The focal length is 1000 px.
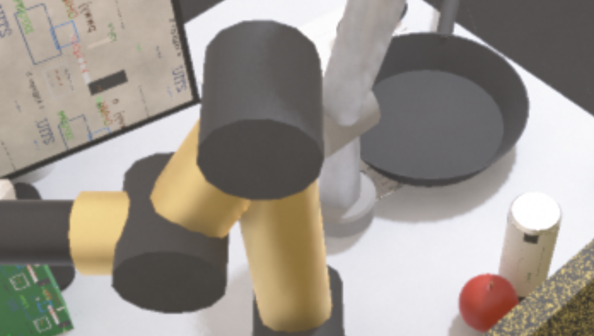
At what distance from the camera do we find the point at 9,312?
3.340 feet

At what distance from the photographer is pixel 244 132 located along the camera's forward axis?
0.65 metres

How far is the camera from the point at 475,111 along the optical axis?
1235 mm

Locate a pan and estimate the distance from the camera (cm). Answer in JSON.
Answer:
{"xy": [444, 99], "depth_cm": 125.1}

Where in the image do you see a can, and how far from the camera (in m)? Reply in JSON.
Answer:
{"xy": [529, 241], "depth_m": 0.970}

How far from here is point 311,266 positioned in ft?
2.66

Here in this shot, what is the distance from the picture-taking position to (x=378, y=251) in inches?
44.00

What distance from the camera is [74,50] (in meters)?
1.00

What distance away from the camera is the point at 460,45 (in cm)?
126.4

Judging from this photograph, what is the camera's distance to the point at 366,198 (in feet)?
3.67
